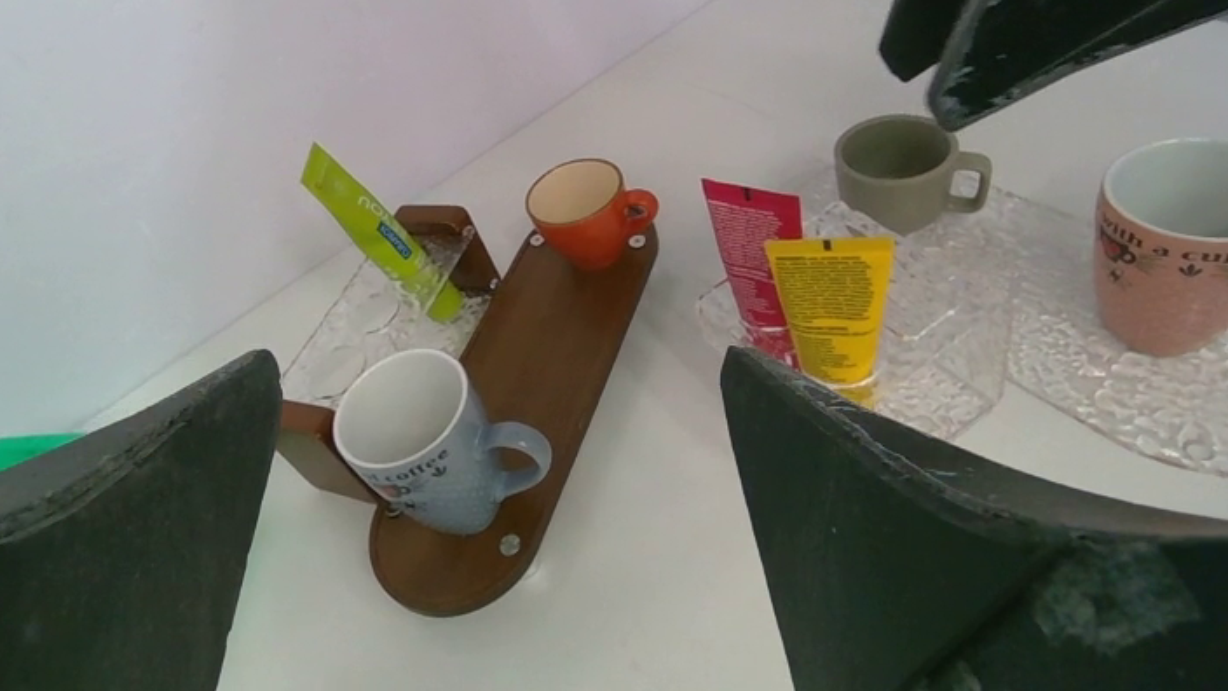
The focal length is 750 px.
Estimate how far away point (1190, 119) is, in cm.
45.4
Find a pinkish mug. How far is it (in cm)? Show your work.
Pixel: (1171, 205)
Edge pixels: (1169, 142), (1169, 355)
Span in the image = 355 - 142 = 213 px
Actual span: about 10.0 cm
Distance = focal length * actual span / span in the image = 750 * 10.0 / 213 = 35.2 cm
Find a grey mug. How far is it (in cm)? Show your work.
Pixel: (899, 157)
Edge pixels: (842, 136), (976, 210)
Span in the image = sqrt((976 - 842)^2 + (210 - 136)^2) = 153 px
Actual span: about 8.9 cm
Distance = focal length * actual span / span in the image = 750 * 8.9 / 153 = 43.6 cm
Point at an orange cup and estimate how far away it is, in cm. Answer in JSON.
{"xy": [590, 215], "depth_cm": 45.7}
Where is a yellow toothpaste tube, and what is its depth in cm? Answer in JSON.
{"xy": [389, 248], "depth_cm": 49.0}
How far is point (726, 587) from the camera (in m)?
0.356
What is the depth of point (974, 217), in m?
0.456
